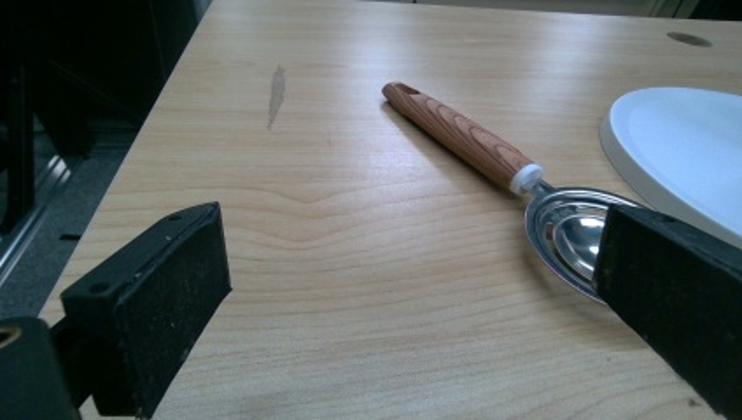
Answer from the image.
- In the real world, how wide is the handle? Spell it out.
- two centimetres
